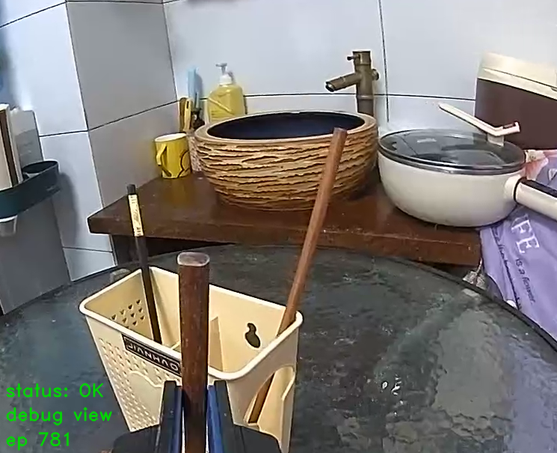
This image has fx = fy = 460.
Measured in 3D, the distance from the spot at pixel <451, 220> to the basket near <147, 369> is 24.6 inches.
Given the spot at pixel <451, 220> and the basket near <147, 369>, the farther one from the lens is the spot at pixel <451, 220>.
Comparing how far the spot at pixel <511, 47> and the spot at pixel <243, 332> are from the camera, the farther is the spot at pixel <511, 47>.
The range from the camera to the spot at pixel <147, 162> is 46.1 inches.
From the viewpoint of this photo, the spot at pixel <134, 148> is 44.0 inches away.
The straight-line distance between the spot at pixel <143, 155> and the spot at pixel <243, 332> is 36.8 inches.
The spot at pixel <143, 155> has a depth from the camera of 45.2 inches.
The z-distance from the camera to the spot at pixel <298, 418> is 15.6 inches.
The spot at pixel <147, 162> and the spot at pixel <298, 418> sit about 36.3 inches from each other.
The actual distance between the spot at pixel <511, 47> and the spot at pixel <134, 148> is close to 39.1 inches.
